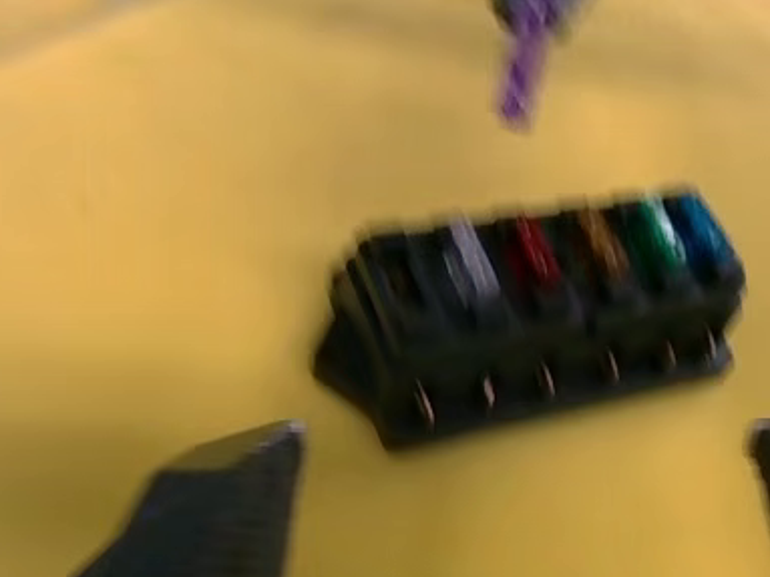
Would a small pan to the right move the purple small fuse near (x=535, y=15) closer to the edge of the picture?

no

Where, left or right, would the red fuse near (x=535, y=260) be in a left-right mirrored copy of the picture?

left

